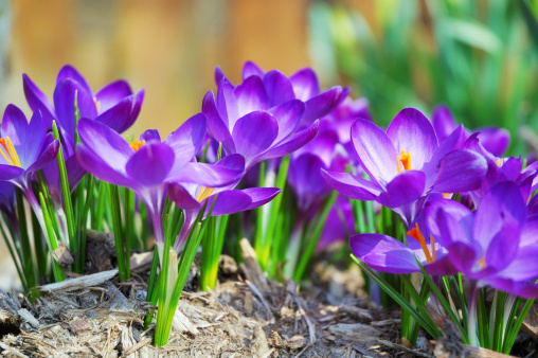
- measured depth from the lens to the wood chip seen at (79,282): 13.3 in
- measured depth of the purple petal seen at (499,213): 11.2 in
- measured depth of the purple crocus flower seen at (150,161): 11.2 in
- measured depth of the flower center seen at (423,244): 11.8 in
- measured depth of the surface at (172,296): 12.1 in
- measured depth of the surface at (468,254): 10.9 in
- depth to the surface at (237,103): 14.1 in
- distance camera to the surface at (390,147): 12.9 in
